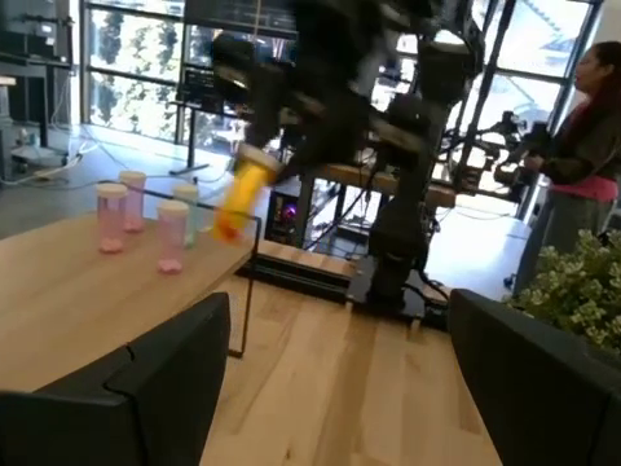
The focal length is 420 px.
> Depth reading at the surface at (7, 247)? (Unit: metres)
0.359 meters, roughly.
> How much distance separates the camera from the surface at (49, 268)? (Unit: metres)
The camera is 0.340 meters from the surface at (49, 268).
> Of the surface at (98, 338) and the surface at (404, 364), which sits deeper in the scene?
It would be the surface at (404, 364).
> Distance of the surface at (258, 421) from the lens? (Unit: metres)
Around 0.422 meters.
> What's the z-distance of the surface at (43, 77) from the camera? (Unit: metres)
Roughly 3.701 meters.
